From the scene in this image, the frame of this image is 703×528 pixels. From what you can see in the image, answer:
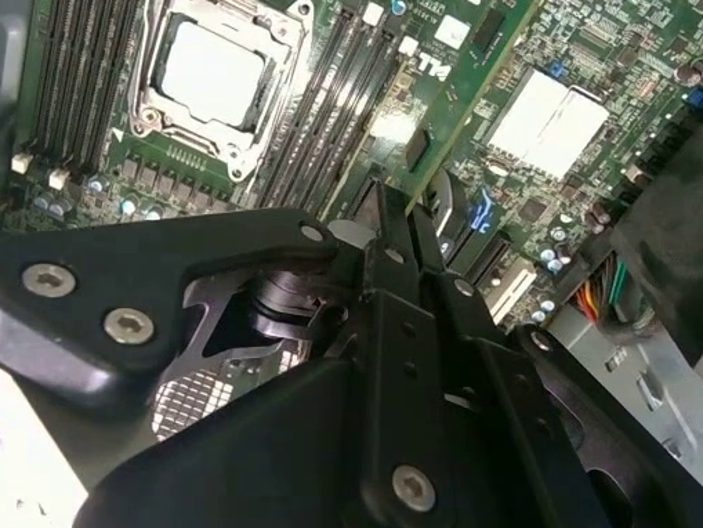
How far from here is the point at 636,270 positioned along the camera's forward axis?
250 millimetres

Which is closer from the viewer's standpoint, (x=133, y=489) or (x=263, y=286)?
(x=133, y=489)

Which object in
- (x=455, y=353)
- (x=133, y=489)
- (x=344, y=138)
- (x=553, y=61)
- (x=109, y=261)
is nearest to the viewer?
(x=133, y=489)

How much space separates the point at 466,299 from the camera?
13.0 cm

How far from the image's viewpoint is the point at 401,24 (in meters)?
0.238

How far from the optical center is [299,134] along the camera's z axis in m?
0.284

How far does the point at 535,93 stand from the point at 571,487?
0.716 ft

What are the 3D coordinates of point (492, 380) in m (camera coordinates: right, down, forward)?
(0.024, 0.020, 0.095)

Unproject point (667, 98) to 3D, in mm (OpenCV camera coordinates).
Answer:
(155, -81, 262)

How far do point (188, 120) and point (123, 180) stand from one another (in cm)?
5.9

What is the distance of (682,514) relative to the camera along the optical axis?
0.087 metres

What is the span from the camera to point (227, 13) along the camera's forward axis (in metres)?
0.249

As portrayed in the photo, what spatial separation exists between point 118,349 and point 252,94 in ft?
0.724

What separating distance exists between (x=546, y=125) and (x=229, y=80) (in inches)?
6.13

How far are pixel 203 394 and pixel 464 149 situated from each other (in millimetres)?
209

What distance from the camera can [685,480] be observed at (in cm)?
9.6

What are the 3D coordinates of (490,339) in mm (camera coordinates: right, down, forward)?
(30, 16, 118)

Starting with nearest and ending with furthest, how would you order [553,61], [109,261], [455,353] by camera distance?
[109,261]
[455,353]
[553,61]

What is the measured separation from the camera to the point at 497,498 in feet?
0.261

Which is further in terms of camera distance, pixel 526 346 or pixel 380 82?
pixel 380 82

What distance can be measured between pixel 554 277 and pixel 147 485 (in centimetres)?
29.3

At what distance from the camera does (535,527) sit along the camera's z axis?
0.232ft
